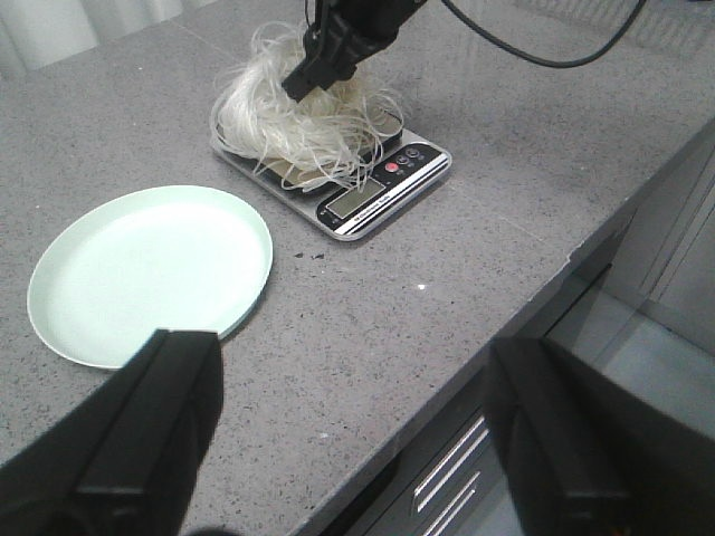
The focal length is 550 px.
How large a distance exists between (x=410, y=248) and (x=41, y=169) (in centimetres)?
37.7

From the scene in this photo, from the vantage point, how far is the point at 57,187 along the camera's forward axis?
0.528 meters

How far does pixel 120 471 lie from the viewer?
7.3cm

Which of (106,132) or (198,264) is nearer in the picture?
(198,264)

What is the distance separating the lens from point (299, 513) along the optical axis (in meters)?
0.317

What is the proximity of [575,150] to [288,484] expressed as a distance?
40.3 centimetres

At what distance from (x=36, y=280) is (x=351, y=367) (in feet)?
0.827

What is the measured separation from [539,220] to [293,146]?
21.9 cm

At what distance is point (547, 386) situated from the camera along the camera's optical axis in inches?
3.69

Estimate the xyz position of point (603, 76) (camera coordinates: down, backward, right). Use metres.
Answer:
(-0.188, -0.624, 0.277)

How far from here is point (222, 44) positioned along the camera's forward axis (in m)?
0.719

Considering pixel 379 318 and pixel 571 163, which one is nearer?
pixel 379 318

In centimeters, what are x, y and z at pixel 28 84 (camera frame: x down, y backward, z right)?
(-19.1, -66.4, -39.6)

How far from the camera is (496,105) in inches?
23.40

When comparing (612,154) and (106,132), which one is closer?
(612,154)

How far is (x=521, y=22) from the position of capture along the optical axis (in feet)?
2.367

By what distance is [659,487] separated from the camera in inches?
2.75

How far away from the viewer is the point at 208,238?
465mm

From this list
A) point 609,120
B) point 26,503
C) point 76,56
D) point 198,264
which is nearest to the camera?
point 26,503

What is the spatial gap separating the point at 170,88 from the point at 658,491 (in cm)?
66.6

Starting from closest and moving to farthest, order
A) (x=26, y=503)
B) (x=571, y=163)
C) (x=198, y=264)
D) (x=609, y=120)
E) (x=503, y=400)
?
1. (x=26, y=503)
2. (x=503, y=400)
3. (x=198, y=264)
4. (x=571, y=163)
5. (x=609, y=120)

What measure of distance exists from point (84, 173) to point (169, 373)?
51.5 centimetres

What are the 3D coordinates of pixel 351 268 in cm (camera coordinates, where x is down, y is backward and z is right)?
(2.0, -44.1, -0.6)
